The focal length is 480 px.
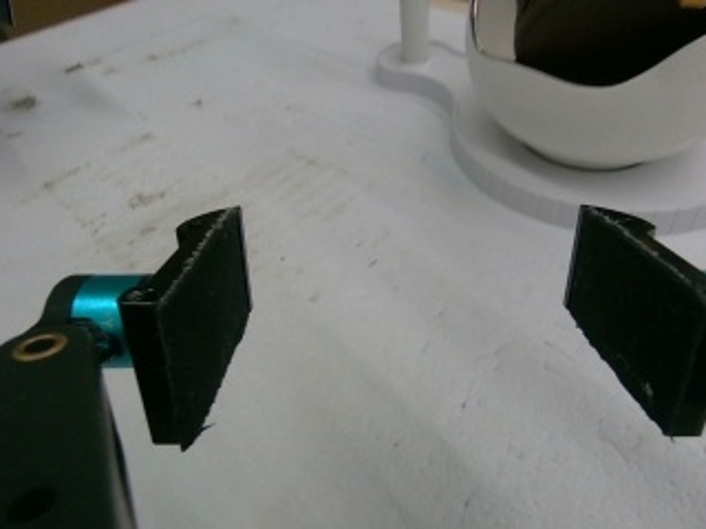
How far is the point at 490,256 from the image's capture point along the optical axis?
21.8 centimetres

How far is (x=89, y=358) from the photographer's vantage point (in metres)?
0.067

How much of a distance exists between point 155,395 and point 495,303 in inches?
5.98

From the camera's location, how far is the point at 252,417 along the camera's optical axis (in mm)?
177

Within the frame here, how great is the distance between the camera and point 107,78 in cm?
41.7

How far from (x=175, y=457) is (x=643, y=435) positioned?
159 millimetres

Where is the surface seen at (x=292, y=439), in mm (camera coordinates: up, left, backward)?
(-61, 21, -168)

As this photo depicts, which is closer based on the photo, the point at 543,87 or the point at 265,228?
the point at 543,87

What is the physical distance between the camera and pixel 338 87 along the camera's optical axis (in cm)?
35.5

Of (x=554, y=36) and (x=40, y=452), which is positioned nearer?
(x=40, y=452)

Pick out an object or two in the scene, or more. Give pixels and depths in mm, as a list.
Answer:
- bowl [634,104]: 178 mm

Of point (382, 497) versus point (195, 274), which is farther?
point (382, 497)

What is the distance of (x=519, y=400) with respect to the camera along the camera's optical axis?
0.168 metres

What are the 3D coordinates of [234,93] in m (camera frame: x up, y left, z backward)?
(0.130, 0.089, -0.366)

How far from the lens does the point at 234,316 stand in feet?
0.354

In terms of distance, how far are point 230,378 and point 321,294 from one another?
5.2cm

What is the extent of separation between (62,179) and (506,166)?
26.9cm

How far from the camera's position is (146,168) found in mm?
306
